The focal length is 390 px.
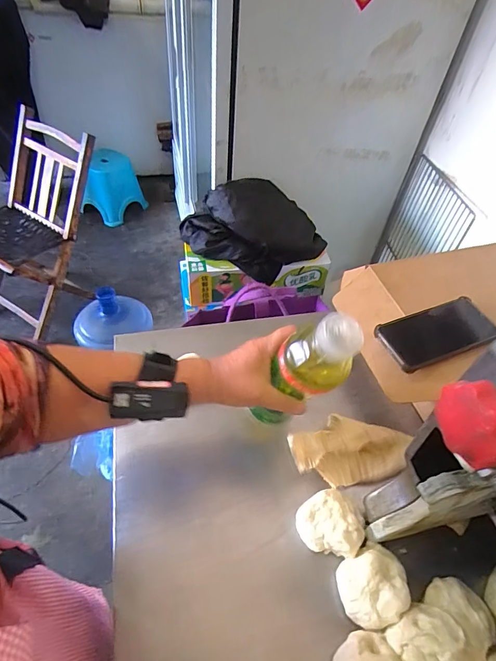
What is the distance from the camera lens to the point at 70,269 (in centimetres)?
188.4

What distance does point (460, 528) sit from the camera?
0.440m

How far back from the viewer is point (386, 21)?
83.0 cm

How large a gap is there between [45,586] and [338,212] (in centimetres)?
111.1

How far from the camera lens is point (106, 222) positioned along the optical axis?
2.118 metres

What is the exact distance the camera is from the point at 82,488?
1.199 m

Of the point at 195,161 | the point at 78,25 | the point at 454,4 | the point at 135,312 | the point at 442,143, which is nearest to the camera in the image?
the point at 454,4

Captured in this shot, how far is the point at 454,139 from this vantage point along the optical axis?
3.213ft

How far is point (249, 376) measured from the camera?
40.5 centimetres

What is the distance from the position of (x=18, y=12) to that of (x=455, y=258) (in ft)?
6.083

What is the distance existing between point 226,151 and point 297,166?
330 millimetres

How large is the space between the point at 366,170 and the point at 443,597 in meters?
0.984

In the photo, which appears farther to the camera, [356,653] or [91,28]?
[91,28]

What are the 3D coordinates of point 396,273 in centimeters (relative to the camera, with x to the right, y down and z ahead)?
(24.2, -9.4, 63.4)

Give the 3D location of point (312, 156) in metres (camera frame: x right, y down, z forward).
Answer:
(0.196, -0.528, 1.179)

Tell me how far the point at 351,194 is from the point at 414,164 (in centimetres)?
18.9

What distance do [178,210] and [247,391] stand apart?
201.7 cm

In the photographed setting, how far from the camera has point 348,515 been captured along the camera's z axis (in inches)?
16.72

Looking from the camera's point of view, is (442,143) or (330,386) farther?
(442,143)

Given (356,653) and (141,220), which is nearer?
(356,653)

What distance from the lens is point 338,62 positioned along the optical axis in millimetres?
864

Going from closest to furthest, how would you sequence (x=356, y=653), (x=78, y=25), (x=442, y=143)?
1. (x=356, y=653)
2. (x=442, y=143)
3. (x=78, y=25)

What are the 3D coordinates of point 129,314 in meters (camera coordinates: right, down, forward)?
(-0.367, -0.051, 1.204)
